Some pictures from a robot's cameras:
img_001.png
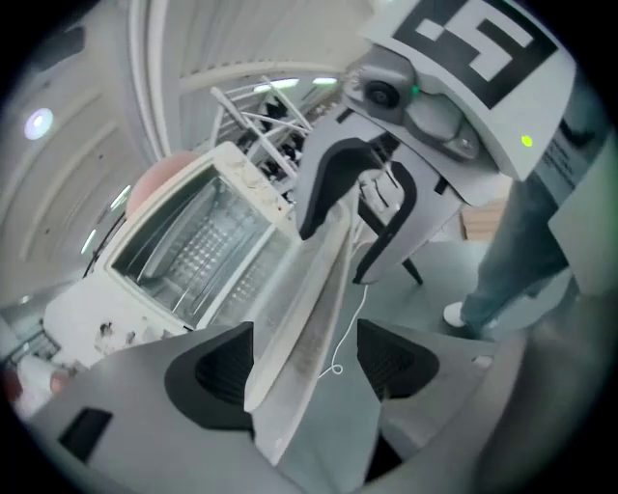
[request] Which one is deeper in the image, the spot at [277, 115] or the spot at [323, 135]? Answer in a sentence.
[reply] Seen from the camera, of the spot at [323, 135] and the spot at [277, 115] the further one is the spot at [277, 115].
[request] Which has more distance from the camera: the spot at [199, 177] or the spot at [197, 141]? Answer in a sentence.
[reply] Between the spot at [197, 141] and the spot at [199, 177], the greater distance from the camera belongs to the spot at [197, 141].
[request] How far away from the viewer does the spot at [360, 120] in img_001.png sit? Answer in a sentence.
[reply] Seen from the camera, the spot at [360, 120] in img_001.png lies at a depth of 0.082 metres.
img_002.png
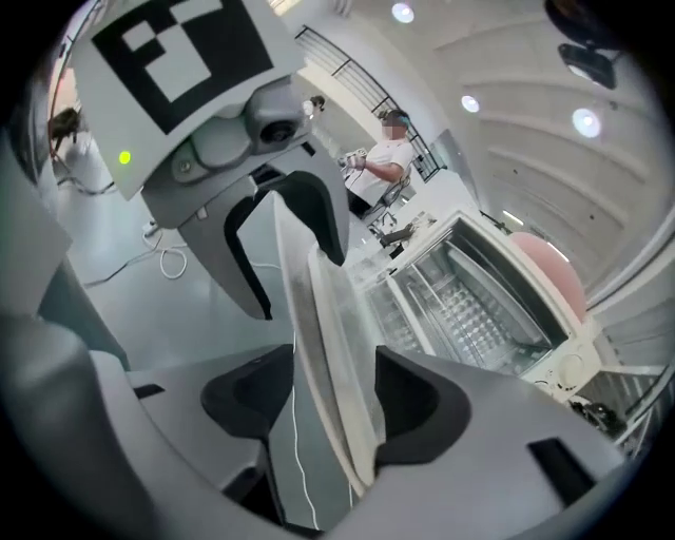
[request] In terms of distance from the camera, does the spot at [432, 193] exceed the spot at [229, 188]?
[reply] Yes.
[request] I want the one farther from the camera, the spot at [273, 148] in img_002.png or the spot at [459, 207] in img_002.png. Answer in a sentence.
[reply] Comparing how far the spot at [273, 148] in img_002.png and the spot at [459, 207] in img_002.png are from the camera, the farther is the spot at [459, 207] in img_002.png.
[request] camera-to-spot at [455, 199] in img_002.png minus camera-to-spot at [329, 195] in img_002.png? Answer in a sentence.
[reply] The depth of the spot at [455, 199] in img_002.png exceeds that of the spot at [329, 195] in img_002.png by 3.607 metres.
